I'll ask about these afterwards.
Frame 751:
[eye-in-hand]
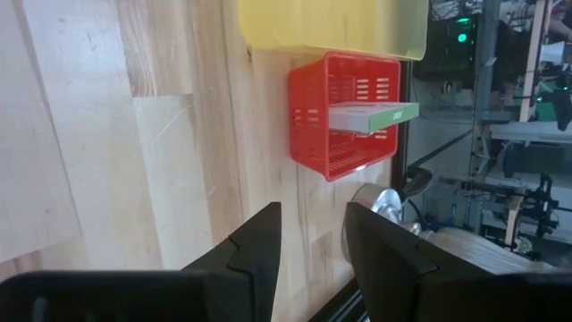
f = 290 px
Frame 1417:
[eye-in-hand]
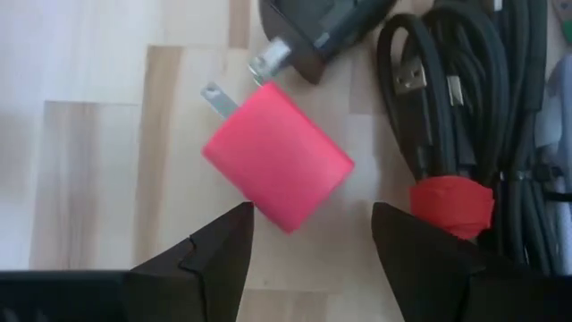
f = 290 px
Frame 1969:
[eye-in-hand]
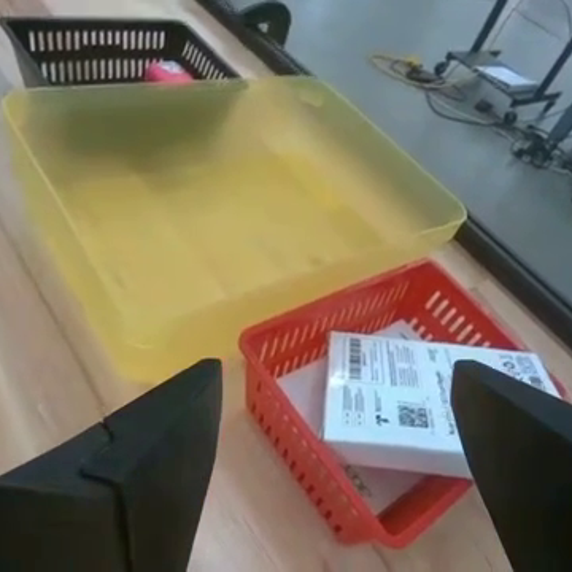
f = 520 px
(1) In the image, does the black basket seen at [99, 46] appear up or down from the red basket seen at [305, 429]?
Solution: up
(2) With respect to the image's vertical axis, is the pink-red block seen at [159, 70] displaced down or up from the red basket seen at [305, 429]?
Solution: up
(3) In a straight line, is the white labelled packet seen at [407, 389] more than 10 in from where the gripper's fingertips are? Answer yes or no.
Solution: no
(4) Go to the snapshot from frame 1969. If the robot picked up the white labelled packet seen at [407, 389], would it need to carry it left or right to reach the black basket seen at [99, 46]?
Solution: left
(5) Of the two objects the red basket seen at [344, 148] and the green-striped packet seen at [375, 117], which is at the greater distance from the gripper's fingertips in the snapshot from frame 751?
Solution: the red basket
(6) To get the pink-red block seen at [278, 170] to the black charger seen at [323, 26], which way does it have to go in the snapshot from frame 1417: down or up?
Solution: up
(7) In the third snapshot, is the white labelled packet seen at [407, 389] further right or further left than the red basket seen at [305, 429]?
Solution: right
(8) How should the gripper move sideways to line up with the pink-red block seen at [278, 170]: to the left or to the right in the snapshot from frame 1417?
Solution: left
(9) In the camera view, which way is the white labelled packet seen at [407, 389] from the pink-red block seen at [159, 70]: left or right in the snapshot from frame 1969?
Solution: right
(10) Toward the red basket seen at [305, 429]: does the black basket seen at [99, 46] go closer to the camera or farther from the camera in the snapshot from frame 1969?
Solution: closer
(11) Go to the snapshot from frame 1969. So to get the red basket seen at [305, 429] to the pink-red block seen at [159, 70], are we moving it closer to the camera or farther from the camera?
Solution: farther
